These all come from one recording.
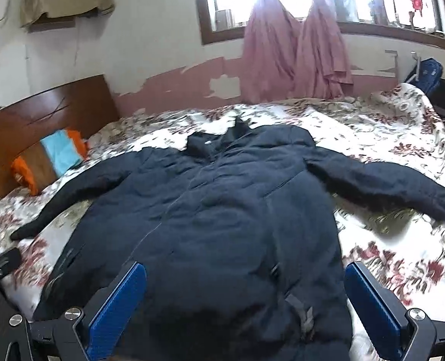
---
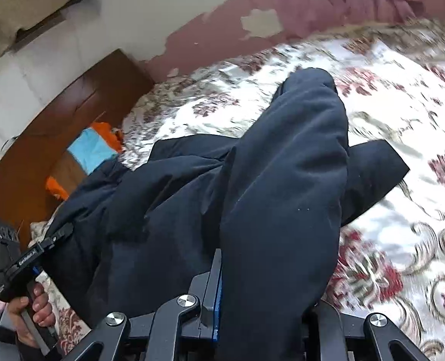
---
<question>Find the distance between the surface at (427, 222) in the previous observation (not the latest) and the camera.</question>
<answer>311mm.</answer>
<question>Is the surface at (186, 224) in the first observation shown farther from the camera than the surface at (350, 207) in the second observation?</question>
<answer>Yes.</answer>
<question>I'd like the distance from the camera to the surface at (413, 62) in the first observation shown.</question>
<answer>1006mm.</answer>
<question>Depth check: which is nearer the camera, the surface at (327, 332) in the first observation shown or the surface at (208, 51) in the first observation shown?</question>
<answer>The surface at (327, 332) in the first observation shown.</answer>
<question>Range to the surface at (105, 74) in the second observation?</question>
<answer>1349mm.</answer>
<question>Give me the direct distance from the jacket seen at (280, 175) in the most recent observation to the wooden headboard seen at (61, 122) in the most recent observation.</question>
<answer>1474mm.</answer>
